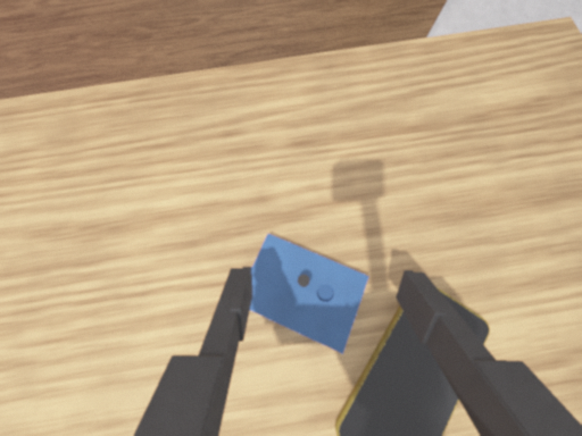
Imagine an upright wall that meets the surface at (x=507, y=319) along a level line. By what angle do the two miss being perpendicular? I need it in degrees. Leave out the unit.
0
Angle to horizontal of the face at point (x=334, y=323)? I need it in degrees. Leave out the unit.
0
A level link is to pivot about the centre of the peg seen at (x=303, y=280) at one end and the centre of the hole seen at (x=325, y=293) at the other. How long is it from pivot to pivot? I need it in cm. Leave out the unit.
2.2
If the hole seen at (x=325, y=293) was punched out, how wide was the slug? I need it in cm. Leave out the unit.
1.5
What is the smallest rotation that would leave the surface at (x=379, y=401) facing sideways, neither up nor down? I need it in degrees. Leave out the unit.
90
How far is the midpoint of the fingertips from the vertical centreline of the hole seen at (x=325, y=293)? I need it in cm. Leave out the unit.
1.1
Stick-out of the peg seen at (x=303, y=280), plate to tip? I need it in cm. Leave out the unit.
1.2
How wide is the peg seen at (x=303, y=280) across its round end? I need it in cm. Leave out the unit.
1.1
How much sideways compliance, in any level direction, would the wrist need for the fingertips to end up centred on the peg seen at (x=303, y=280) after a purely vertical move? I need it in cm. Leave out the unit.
1.5
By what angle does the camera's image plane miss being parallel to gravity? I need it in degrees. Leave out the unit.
76
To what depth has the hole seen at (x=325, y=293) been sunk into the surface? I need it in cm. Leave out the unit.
0.5
